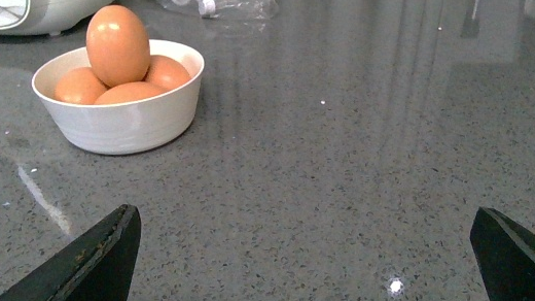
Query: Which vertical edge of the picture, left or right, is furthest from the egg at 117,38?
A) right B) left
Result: A)
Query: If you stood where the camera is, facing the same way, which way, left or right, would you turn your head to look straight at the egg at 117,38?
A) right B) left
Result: B)
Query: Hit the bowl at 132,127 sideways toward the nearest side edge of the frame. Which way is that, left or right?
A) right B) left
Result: B)
